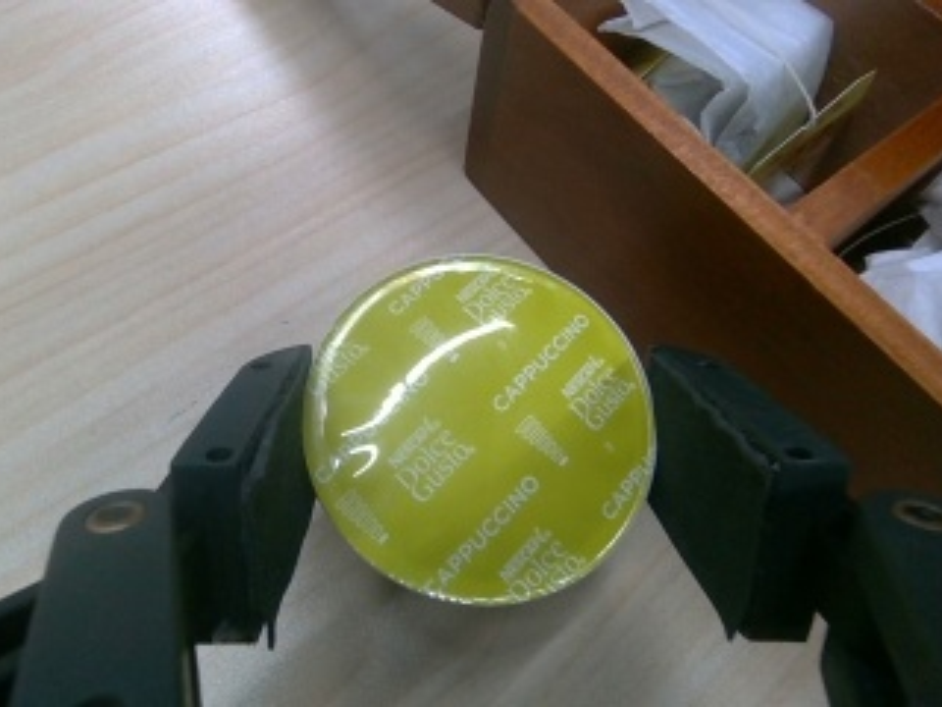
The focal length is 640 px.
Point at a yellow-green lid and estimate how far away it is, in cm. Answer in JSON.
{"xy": [481, 437], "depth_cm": 8.8}
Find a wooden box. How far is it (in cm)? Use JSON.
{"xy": [710, 266], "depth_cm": 10.4}
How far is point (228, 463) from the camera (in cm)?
6.9
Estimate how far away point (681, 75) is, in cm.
11.7
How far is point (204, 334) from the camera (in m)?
0.137
